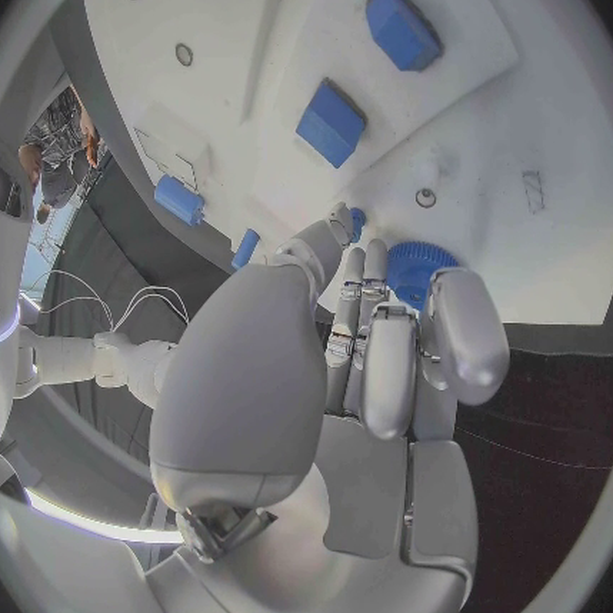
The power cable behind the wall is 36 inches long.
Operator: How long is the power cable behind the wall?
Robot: The power cable behind the wall is 36 inches long.
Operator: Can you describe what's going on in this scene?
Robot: A silvery robotic hand reaches toward a white work surface where several blue parts are laid out, including a ridged round one near its fingertips. At the left there is a white robotic arm with loose white cables, and a person is partly visible in the background.
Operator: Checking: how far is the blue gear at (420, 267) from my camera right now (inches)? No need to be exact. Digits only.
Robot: 5
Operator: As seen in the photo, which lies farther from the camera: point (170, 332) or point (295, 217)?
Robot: point (170, 332)
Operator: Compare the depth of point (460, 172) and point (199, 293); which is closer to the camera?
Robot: point (460, 172)
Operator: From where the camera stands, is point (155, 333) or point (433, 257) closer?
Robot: point (433, 257)
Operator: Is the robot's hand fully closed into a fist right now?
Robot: No, it's partly open, with some fingers extended and others bent.
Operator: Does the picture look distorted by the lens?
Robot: Yes, it has a strong fisheye look, with curved lines and dark, rounded corners.
